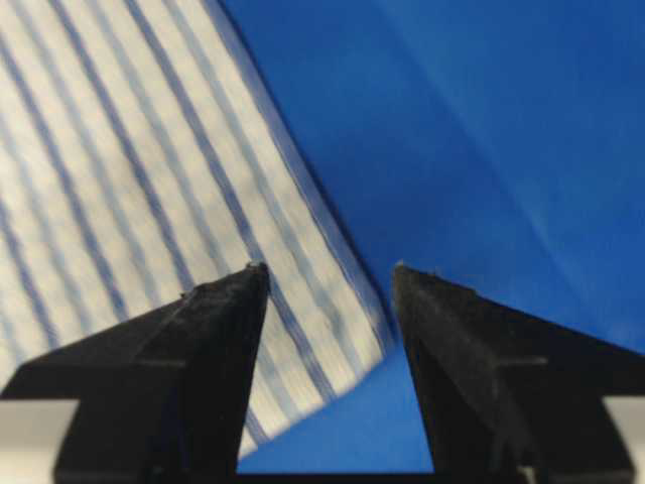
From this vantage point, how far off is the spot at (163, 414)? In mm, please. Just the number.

79

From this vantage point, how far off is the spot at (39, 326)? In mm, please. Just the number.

243

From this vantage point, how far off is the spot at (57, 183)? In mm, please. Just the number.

247

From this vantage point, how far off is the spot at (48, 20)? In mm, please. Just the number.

257

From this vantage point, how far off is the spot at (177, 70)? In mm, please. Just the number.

254

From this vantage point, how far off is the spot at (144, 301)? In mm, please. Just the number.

242

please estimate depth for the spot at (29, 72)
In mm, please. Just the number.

254

